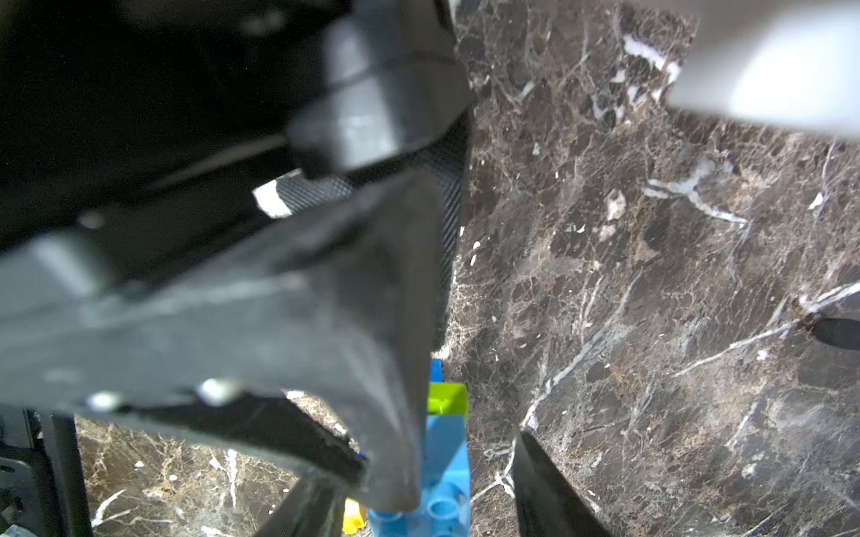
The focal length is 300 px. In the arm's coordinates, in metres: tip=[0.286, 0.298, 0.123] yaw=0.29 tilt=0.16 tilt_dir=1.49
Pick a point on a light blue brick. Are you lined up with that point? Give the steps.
Light blue brick: at (447, 455)
Where the gripper would land: (427, 448)
Offset right in the image ≈ 0.005 m
Offset up in the image ≈ 0.004 m
Image right, in the arm's axes = (cos(yaw), sin(yaw)) = (cos(0.29), sin(0.29)) = (0.958, 0.286)
Image up, in the arm's axes = (-sin(yaw), cos(yaw)) = (-0.286, 0.958)
Move = offset right * image right + offset up * image up = 0.005 * (0.958, 0.286) + 0.004 * (-0.286, 0.958) = (0.004, 0.005) m
New position = tip + move = (0.286, 0.298) + (0.004, 0.005) = (0.290, 0.303) m
Distance to move = sqrt(0.004^2 + 0.005^2) = 0.006 m
Lined up (within 0.02 m)? 0.006 < 0.02, so yes
